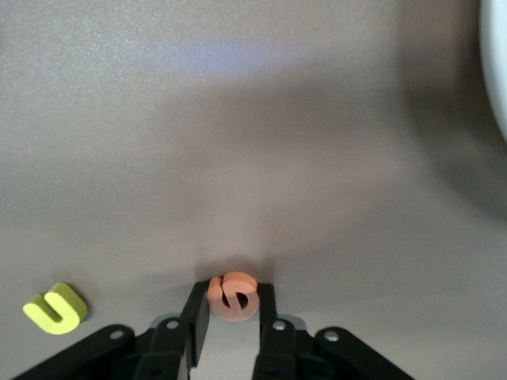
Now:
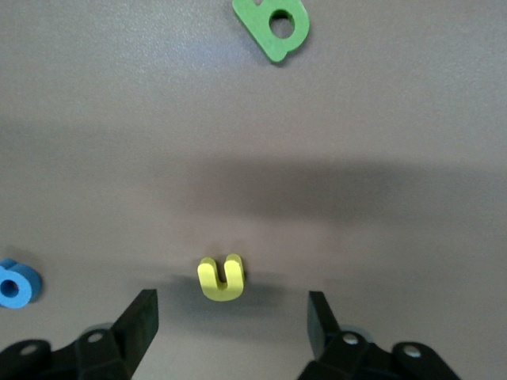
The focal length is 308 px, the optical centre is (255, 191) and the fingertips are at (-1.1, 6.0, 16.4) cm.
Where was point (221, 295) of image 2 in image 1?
[62, 328]
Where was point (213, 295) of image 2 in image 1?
[54, 330]
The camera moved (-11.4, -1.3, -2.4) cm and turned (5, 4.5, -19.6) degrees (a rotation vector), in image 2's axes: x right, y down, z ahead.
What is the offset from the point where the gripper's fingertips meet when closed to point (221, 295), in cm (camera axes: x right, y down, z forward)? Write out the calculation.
Match in image 1: (62, 328)
Lens distortion: small
Without the rotation = (62, 328) rotated by (-5, -4.5, 19.6) degrees = (-25, 285)
Disparity in x = -25 - 221 = -246 px
Pixels from centre = -25 - 255 = -280 px
Depth = (focal length × move right - pixels from centre × move ahead) / disparity = (308 × (-11.4) - (-280) × (-2.4)) / (-246) = (-3511.2 - 672) / (-246) = -4183.2 / (-246) = 17.0 cm
Right of the camera = (x - centre x) × depth / focal length = (221 - 255) × 17.0 / 308 = -1.9 cm
Down from the camera = (y - centre y) × depth / focal length = (295 - 191) × 17.0 / 308 = 5.7 cm
From the fingertips = (right, down, depth) - fingertips = (-1.9, 5.7, 17.0) - (-1.1, 6.0, 16.4) = (-0.8, -0.3, 0.6) cm
Between the fingers? maybe
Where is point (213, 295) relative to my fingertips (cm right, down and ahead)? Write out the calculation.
Match in image 1: (54, 330)
Lens distortion: small
Without the rotation = (54, 330) rotated by (-5, -4.5, 19.6) degrees = (-35, 284)
Disparity in x = -35 - 213 = -248 px
Pixels from centre = -35 - 255 = -290 px
Depth = (focal length × move right - pixels from centre × move ahead) / disparity = (308 × (-11.4) - (-290) × (-2.4)) / (-248) = (-3511.2 - 696) / (-248) = -4207.2 / (-248) = 17.0 cm
Right of the camera = (x - centre x) × depth / focal length = (213 - 255) × 17.0 / 308 = -2.3 cm
Down from the camera = (y - centre y) × depth / focal length = (295 - 191) × 17.0 / 308 = 5.7 cm
From the fingertips = (right, down, depth) - fingertips = (-2.3, 5.7, 17.0) - (-1.1, 6.0, 16.4) = (-1.2, -0.3, 0.6) cm
Between the fingers? maybe
